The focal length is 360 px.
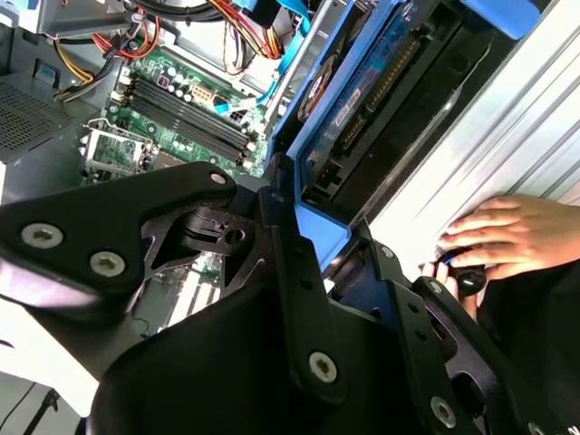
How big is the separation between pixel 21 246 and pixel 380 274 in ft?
0.301

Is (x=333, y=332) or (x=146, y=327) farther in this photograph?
(x=146, y=327)

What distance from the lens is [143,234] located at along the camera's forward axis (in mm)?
85

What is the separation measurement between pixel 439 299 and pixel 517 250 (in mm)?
378

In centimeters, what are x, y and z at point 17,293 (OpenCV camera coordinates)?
(-4.7, 1.3, 6.2)

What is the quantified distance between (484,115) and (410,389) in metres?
0.403

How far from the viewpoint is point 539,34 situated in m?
0.351

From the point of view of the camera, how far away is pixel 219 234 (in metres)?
0.109

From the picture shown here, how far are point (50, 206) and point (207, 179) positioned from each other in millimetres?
43

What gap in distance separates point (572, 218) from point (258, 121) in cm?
38.2

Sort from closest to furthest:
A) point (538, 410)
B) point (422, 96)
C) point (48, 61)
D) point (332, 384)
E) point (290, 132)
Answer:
point (332, 384) < point (538, 410) < point (422, 96) < point (290, 132) < point (48, 61)

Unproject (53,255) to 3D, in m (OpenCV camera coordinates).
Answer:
(-0.042, 0.007, 0.063)

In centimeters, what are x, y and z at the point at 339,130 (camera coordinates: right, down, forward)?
(1.9, -3.2, 13.2)

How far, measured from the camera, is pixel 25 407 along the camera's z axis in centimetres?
129.8

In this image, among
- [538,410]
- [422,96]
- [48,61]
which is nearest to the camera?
[538,410]

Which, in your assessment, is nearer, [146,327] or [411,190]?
[146,327]

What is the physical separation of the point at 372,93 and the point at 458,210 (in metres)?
0.386

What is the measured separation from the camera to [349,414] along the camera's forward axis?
0.066 m

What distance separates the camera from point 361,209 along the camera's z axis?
0.141 m

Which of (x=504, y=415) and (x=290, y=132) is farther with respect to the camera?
(x=290, y=132)

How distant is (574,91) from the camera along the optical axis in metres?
0.376

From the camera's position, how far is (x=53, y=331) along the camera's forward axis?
62 mm

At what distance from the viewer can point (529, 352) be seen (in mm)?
599
